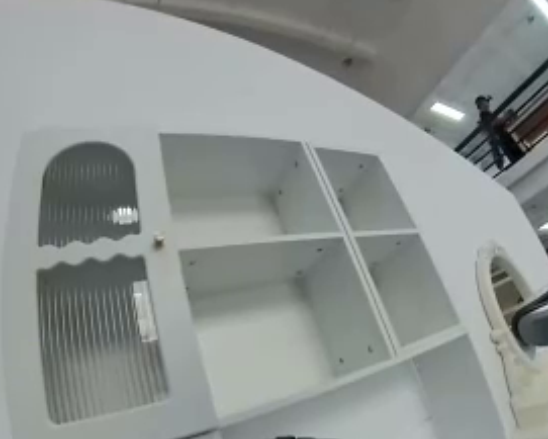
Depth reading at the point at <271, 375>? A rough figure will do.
~27 in.
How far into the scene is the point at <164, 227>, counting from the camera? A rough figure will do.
~21 in.
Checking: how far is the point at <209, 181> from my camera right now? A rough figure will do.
~34 in.
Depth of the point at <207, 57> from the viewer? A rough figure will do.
~56 in.
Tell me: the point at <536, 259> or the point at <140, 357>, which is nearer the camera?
The point at <140, 357>.
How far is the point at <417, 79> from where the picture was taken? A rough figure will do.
~179 in.
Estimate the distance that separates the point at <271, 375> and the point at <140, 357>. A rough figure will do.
~15 in.
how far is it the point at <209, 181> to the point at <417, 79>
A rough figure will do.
~192 in.
